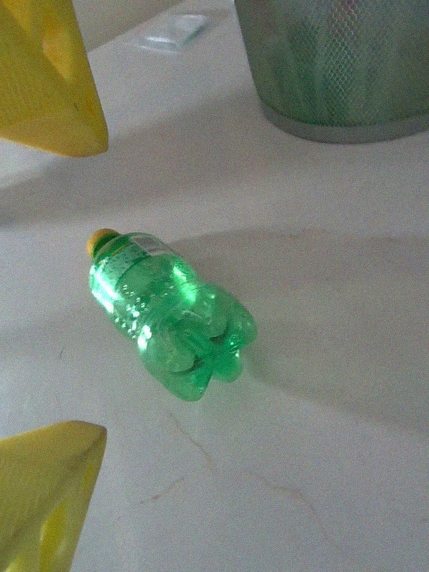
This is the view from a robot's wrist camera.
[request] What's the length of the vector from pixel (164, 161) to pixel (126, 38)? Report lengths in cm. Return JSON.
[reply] {"result_cm": 36.3}
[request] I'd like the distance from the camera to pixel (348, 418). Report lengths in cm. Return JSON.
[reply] {"result_cm": 18.5}
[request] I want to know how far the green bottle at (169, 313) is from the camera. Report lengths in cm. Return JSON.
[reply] {"result_cm": 18.2}
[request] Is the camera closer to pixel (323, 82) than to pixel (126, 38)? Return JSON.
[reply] {"result": true}
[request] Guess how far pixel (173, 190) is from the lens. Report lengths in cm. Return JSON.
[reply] {"result_cm": 32.6}
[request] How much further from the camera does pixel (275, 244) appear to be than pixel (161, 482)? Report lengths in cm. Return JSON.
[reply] {"result_cm": 6.5}
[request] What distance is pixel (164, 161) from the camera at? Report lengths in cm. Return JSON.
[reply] {"result_cm": 35.5}
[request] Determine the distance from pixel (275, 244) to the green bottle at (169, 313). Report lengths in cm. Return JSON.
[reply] {"result_cm": 11.3}
